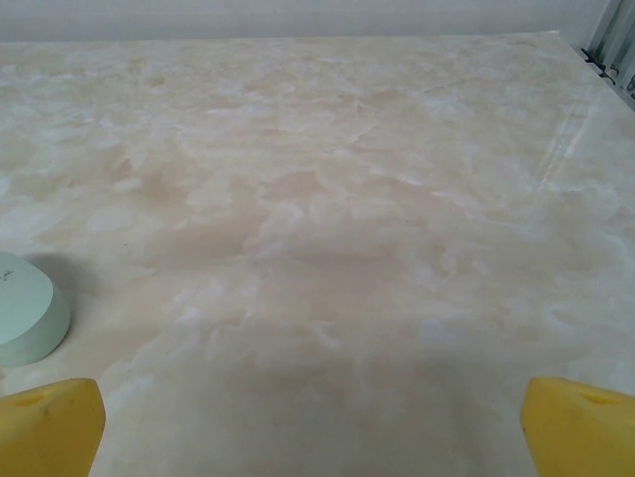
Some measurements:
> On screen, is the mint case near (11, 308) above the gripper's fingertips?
Yes.
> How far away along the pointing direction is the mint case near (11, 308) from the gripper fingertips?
0.077m.
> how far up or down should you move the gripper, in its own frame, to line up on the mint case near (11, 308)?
Down: 0.030m.
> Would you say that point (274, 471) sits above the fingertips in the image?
No.
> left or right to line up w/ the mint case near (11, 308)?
Left.
